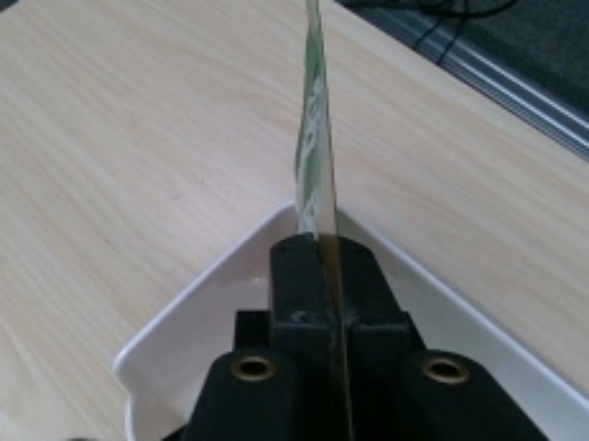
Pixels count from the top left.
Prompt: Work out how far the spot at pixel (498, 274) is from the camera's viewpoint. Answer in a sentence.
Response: From where the picture was taken, the spot at pixel (498, 274) is about 0.346m away.

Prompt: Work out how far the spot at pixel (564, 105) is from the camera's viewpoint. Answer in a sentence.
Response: From where the picture was taken, the spot at pixel (564, 105) is about 1.247m away.

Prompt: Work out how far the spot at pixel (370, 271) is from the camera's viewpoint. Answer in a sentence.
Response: From where the picture was taken, the spot at pixel (370, 271) is about 0.101m away.

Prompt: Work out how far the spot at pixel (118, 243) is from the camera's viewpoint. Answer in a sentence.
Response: From where the picture was taken, the spot at pixel (118, 243) is about 0.348m away.

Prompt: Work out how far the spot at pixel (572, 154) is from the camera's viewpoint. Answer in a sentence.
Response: From where the picture was taken, the spot at pixel (572, 154) is about 0.385m away.

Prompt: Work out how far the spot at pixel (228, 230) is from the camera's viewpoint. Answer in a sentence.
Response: From where the picture was taken, the spot at pixel (228, 230) is about 0.355m away.

